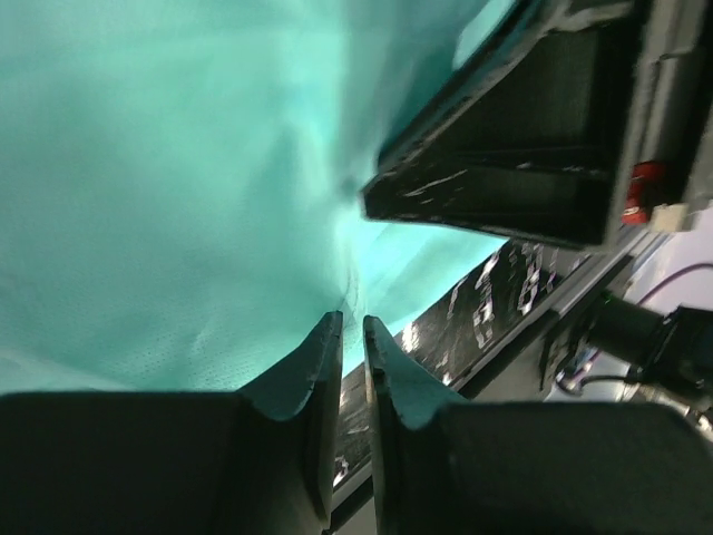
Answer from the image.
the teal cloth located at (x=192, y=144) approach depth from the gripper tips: 26 millimeters
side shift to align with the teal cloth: 46 millimeters left
